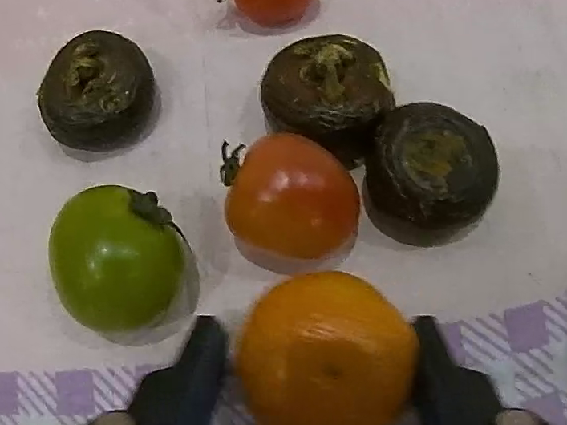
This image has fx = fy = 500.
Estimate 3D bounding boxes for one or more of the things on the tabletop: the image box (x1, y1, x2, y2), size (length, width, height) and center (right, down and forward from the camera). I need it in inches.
1. green tomato: [48, 186, 184, 332]; [1.3, 1.2, 1.3]; [-1.5, 0.6, 4.8] in
2. red tomato: [222, 133, 360, 260]; [1.3, 1.1, 1.1]; [0.1, 0.0, 5.0] in
3. dark brown mangosteen: [366, 103, 500, 233]; [1.4, 1.3, 0.8]; [1.6, -0.4, 5.2] in
4. dark brown mangosteen: [37, 30, 156, 152]; [1.4, 1.4, 1.0]; [-2.3, -1.4, 5.9] in

